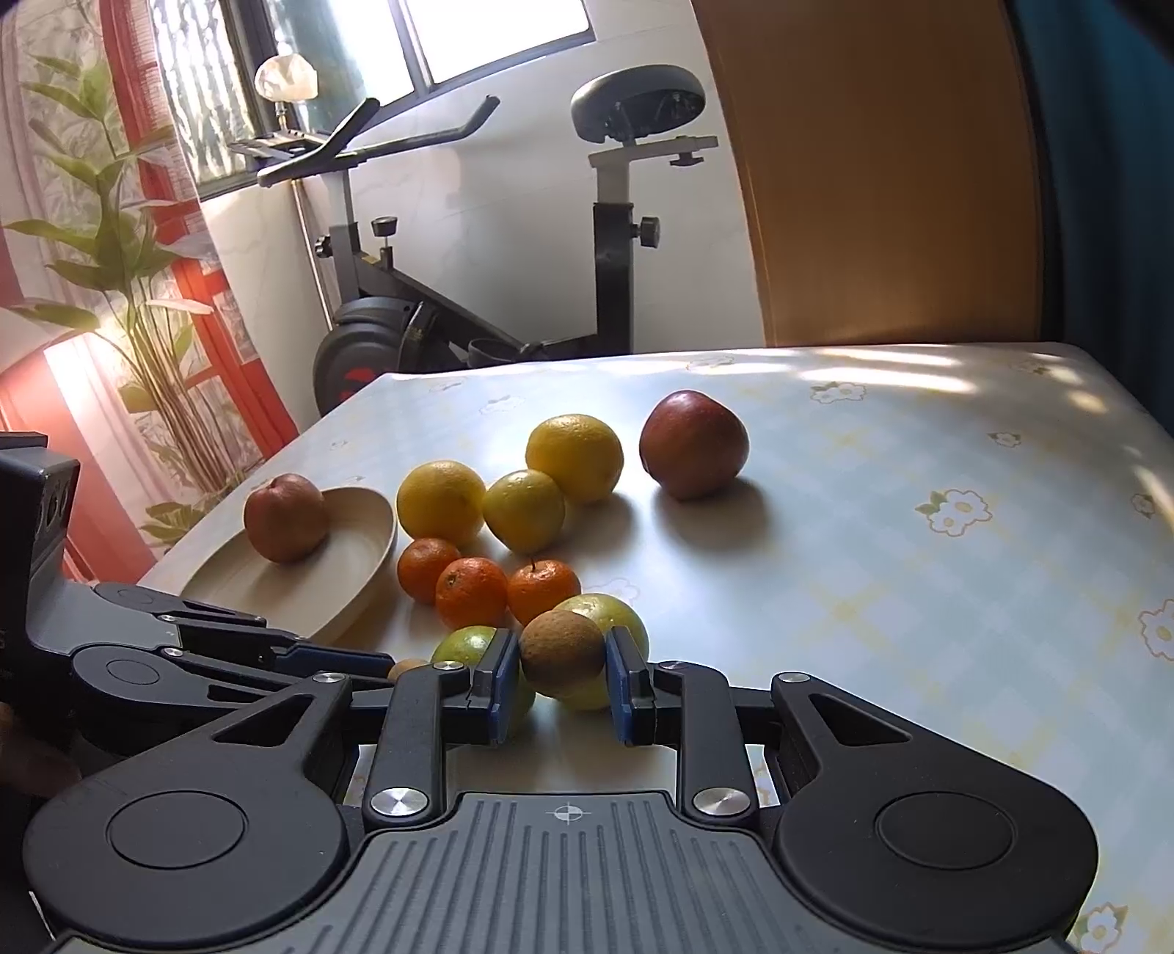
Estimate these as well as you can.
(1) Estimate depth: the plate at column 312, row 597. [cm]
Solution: 33.9 centimetres.
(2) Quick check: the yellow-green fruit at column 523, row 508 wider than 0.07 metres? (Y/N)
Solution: N.
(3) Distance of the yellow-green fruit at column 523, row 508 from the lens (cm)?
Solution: 30.4 centimetres.
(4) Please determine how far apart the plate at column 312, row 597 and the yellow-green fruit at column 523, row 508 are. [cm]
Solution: 16.2 centimetres.
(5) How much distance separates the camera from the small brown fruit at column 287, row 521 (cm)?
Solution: 35.8 centimetres.
